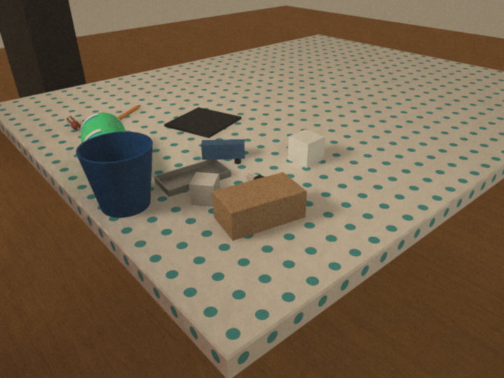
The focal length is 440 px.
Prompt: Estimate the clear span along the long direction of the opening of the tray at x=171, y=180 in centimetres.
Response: 9.2

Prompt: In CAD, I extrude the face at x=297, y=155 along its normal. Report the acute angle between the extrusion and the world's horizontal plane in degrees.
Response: 0

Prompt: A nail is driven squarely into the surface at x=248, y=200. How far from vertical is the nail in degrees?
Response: 0

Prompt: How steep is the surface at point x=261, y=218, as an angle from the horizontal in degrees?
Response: 90

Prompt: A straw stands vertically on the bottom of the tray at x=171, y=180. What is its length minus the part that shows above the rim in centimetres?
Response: 0.8

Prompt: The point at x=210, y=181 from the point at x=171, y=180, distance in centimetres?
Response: 8.9

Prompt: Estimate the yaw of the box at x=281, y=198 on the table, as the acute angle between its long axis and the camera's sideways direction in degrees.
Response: 28

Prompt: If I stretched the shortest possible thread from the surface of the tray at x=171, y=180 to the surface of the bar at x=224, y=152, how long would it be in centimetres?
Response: 1.4

